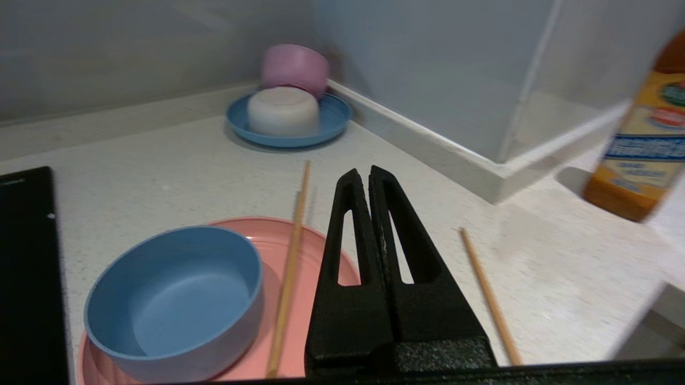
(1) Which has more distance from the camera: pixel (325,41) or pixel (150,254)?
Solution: pixel (325,41)
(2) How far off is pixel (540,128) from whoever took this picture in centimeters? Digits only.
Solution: 42.3
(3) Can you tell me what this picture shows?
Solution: A black robot gripper is held over a pale countertop with blue, pink and white bowls, a pink plate, a blue plate, two thin wooden sticks and a brownish-yellow bottle.
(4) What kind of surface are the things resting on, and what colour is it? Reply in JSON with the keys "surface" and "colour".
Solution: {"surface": "countertop", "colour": "white"}
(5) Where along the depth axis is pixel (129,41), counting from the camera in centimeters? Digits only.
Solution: 49.9
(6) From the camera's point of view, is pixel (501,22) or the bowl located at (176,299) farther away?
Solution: pixel (501,22)
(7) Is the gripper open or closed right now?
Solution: Closed, or nearly so
